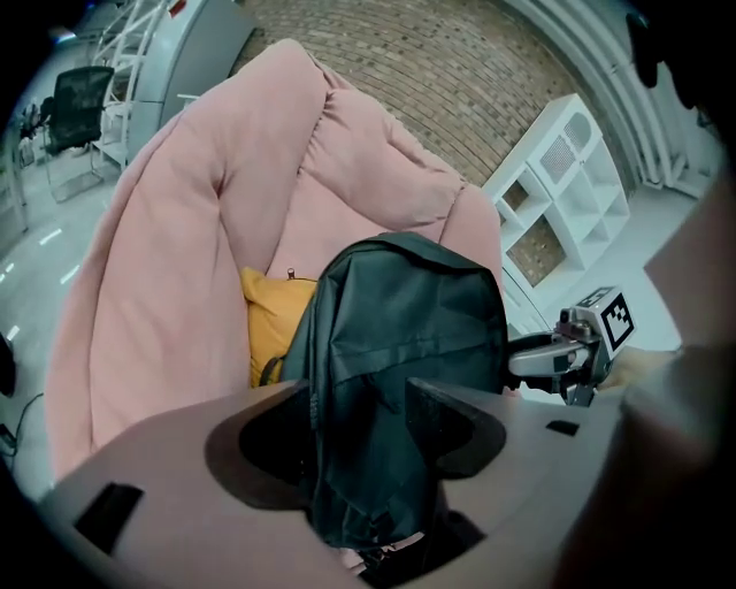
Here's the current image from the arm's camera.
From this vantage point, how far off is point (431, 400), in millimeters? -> 68mm
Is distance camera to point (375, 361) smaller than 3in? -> No
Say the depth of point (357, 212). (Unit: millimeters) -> 309mm
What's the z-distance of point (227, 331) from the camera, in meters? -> 0.125m
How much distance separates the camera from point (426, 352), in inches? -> 7.1in
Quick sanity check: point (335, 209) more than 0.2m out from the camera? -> Yes
